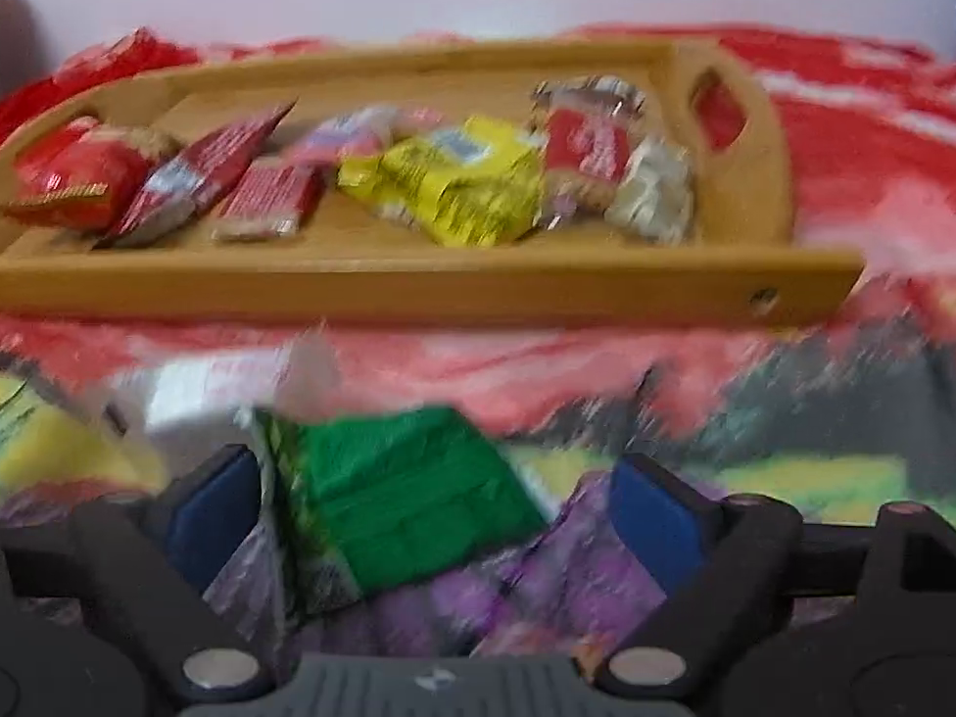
**Question:** What's the actual width across the green packet?
**Answer:** To grasp the green packet, the gripper must open about 0.051 metres.

**Question:** From the camera, how far is the green packet?
**Answer:** As far as I can tell, the green packet is 0.149 metres from the camera.

